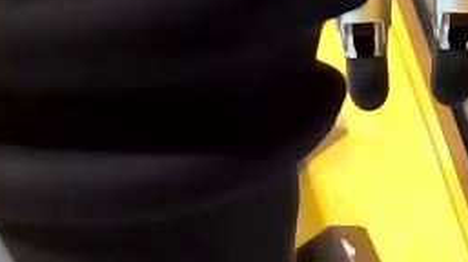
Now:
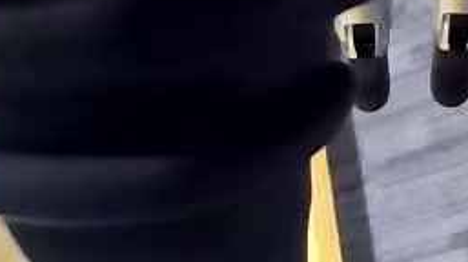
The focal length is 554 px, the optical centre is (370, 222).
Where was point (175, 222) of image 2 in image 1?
on the gripper
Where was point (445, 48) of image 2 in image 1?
on the gripper
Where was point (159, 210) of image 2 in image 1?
on the gripper
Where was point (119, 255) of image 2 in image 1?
on the gripper
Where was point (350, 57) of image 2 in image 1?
on the gripper
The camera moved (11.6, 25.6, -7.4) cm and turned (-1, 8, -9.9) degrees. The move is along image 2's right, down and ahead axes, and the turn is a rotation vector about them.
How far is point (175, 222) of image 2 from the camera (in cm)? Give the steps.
Same point in image 1: it moves with the camera, so can't triangulate
Depth by eye ≈ 5.2 cm
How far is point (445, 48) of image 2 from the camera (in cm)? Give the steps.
Same point in image 1: it moves with the camera, so can't triangulate
Depth by eye ≈ 19.2 cm
